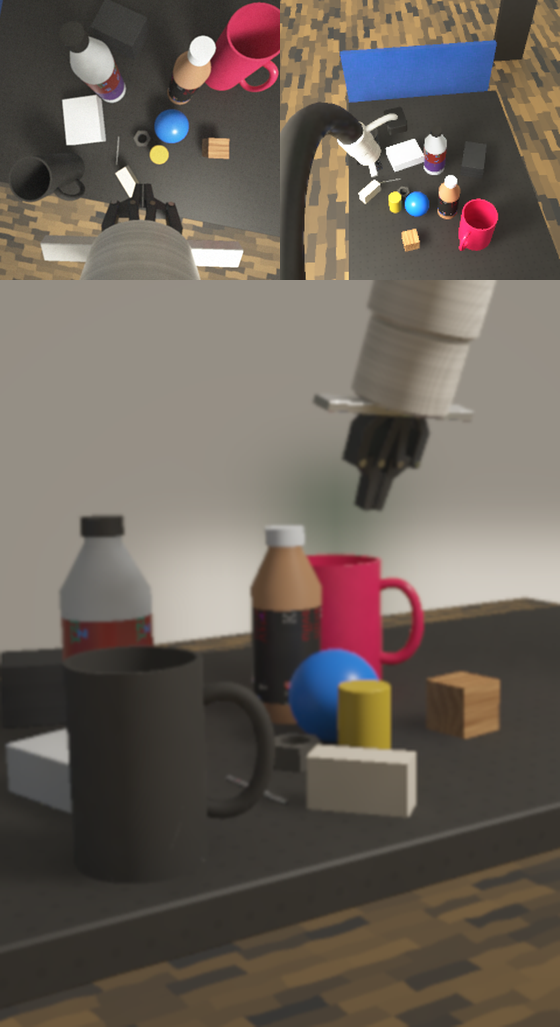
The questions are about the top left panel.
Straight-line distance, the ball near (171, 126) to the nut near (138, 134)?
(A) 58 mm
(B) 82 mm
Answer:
B
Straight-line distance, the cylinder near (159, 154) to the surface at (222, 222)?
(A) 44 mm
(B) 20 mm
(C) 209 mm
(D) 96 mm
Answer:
C
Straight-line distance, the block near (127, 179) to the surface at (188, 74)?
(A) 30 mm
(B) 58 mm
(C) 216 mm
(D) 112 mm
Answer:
C
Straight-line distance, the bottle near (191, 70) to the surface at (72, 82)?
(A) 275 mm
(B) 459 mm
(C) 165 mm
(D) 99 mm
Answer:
A
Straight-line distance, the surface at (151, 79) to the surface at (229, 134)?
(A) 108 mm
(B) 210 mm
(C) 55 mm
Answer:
B
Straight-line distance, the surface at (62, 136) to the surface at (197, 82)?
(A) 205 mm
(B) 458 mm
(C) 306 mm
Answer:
C
